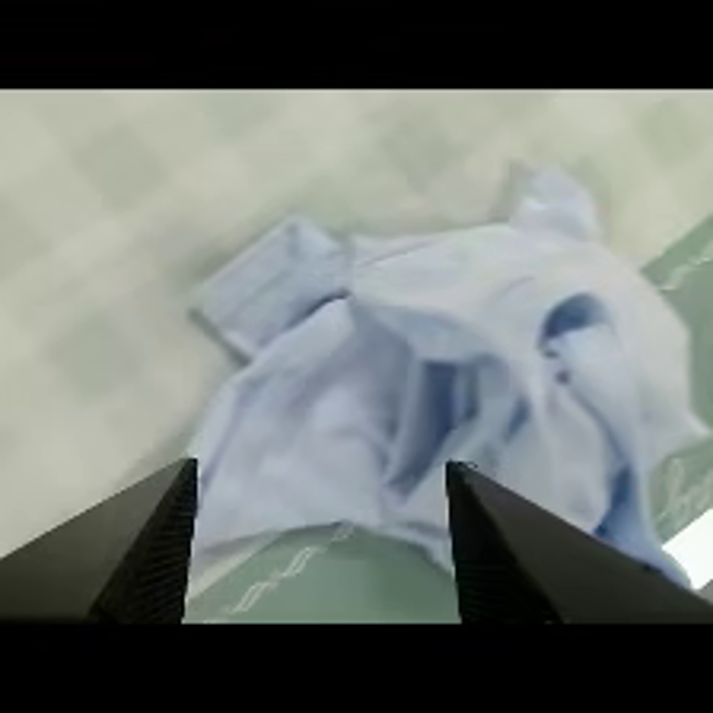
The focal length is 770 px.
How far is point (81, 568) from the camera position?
0.257 feet

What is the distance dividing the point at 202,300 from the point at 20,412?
0.111 meters

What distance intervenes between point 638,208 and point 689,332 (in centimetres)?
8.7

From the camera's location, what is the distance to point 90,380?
404mm

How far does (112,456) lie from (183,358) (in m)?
0.064

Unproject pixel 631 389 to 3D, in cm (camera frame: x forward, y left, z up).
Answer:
(47.2, -18.5, -1.3)

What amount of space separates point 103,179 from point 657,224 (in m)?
0.343

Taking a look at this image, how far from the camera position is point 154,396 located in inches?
16.22

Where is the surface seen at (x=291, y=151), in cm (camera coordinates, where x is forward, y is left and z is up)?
(43.5, 2.3, 12.4)

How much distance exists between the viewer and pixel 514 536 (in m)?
0.089

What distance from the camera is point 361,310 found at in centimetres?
44.2

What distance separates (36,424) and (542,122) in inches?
13.70

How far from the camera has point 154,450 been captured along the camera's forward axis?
0.411 m

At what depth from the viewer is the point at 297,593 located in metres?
0.430

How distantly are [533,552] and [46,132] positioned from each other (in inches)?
15.30

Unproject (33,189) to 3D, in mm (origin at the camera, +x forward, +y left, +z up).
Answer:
(399, 156, 94)

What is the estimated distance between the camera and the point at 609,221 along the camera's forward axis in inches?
19.12

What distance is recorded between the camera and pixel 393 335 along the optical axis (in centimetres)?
44.6
